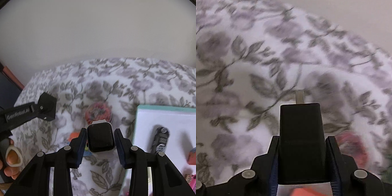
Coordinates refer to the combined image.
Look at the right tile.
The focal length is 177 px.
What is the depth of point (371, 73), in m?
0.33
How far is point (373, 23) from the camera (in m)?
0.36
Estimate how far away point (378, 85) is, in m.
0.32
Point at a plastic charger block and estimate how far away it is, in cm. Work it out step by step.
Pixel: (299, 146)
Endpoints: (278, 145), (325, 142)
Apparent size = √((325 − 278)² + (145 − 142)²) = 47 px
Real size ≈ 2.9 cm
Distance from the camera = focal length × real size ÷ apparent size = 177 × 2.9 ÷ 47 = 10.9 cm
